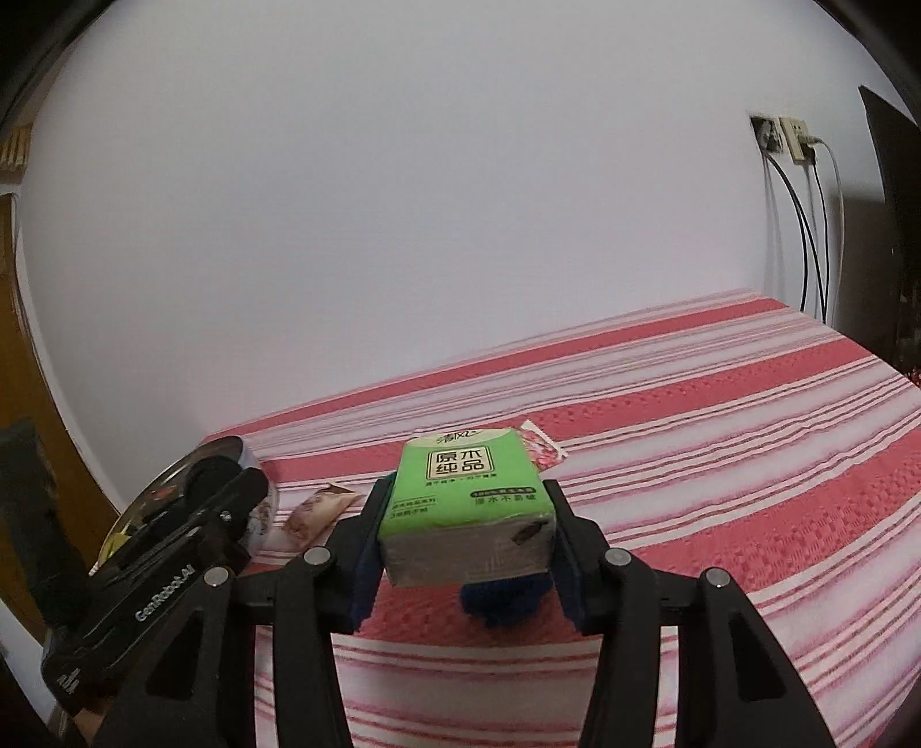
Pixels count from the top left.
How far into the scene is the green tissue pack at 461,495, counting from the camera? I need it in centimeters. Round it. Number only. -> 10
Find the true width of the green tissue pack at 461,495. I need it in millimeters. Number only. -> 46
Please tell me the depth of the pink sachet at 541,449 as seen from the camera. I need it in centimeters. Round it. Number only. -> 27
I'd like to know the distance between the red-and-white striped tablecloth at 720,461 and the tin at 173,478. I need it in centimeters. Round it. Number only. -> 57
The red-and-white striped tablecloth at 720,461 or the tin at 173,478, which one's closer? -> red-and-white striped tablecloth
